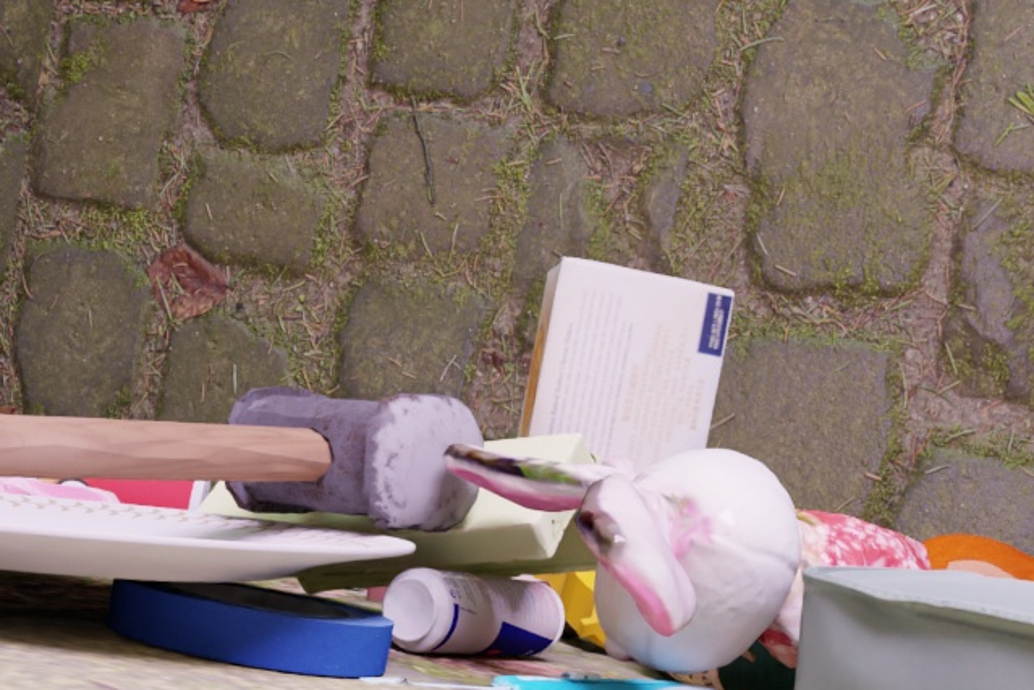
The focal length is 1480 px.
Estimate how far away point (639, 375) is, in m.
0.836
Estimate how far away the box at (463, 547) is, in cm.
65.7
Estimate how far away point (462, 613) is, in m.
0.585
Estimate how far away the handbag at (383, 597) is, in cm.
79.7
